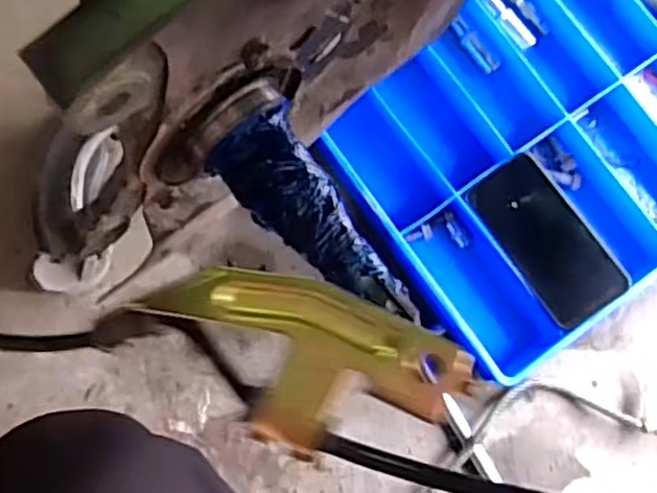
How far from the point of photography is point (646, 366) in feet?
2.498

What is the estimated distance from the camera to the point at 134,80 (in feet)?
0.738

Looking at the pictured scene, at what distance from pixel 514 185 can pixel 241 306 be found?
1.865 ft

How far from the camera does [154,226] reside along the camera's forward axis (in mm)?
350

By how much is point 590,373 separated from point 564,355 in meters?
0.031

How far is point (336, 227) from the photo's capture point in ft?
0.969

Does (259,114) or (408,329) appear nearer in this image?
(408,329)

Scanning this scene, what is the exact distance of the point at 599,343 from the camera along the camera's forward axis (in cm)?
75.8

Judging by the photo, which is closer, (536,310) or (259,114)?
(259,114)

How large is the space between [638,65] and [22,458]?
2.350 feet

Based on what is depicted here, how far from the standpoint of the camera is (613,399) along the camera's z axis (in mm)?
755

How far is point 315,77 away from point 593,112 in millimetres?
512

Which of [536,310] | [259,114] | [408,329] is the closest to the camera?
[408,329]

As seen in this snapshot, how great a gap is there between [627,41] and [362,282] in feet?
2.066

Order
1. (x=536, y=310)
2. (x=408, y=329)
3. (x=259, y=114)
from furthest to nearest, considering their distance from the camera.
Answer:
(x=536, y=310)
(x=259, y=114)
(x=408, y=329)

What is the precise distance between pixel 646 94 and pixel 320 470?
1.717ft

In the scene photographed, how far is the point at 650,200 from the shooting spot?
76.5cm

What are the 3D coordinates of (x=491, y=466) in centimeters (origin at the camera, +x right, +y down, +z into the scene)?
(15.9, 21.2, 72.8)

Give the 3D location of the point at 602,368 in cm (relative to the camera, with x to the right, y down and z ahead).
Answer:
(28.1, 12.3, 75.8)

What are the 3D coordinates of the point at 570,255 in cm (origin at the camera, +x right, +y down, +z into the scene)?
(23.6, 0.7, 71.2)

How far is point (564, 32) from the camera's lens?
0.755m

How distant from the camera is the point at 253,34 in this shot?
0.254m
